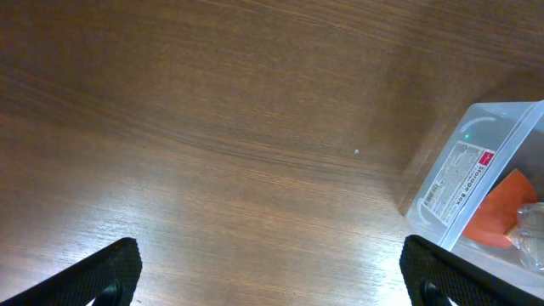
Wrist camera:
how far to the container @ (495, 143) from the fingertips
Answer:
About 25.4 centimetres.
